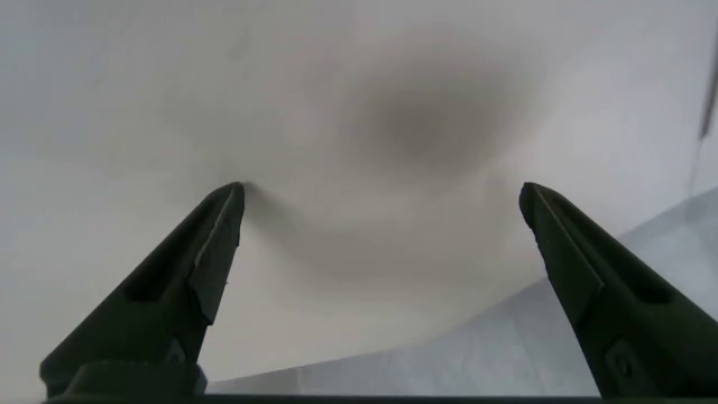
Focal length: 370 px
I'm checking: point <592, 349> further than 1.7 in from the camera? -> yes
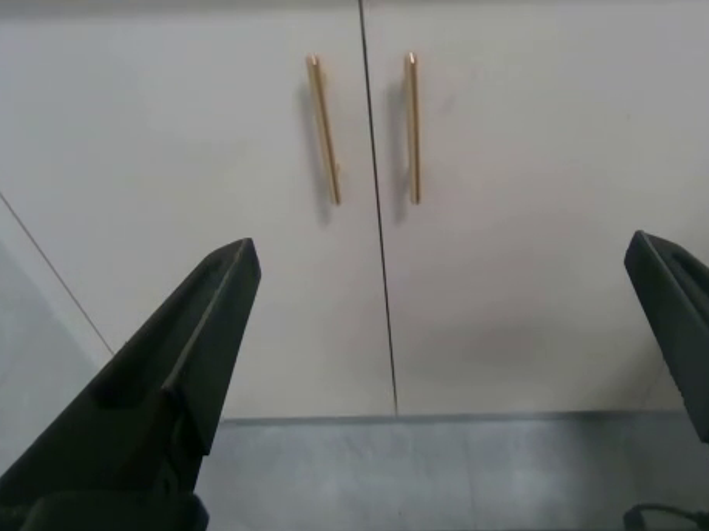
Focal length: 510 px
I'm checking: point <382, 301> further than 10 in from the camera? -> yes
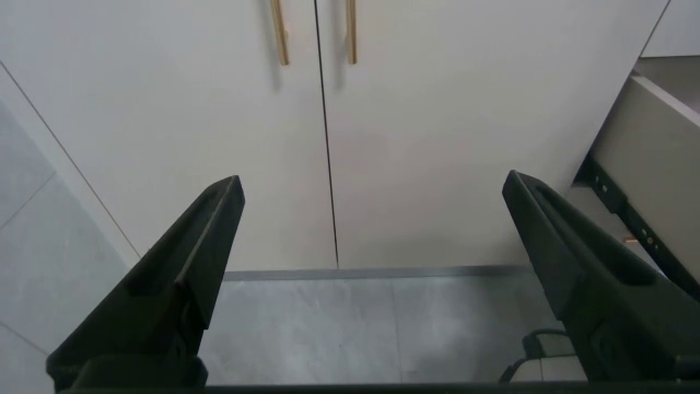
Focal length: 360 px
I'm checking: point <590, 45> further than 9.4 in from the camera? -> yes
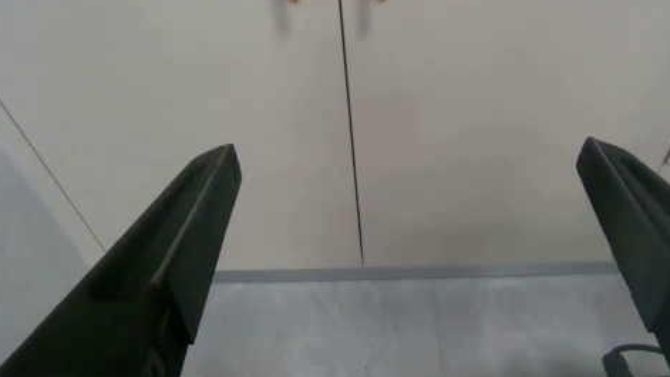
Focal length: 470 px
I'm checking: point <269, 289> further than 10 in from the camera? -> yes
